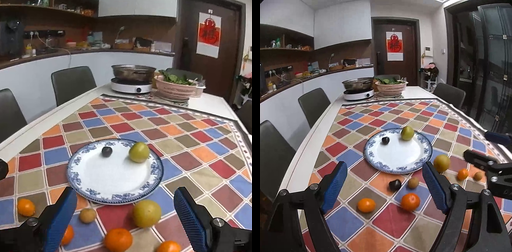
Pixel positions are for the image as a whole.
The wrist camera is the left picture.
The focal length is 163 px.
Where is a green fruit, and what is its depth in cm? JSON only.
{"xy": [139, 152], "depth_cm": 37.0}
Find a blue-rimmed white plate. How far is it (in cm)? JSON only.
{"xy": [97, 195], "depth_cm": 29.3}
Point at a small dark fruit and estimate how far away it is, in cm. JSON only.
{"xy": [106, 151], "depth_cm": 39.7}
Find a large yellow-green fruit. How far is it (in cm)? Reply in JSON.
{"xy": [147, 213], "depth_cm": 23.1}
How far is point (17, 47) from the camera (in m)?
1.024
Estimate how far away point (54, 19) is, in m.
1.335
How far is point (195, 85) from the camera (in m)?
0.747
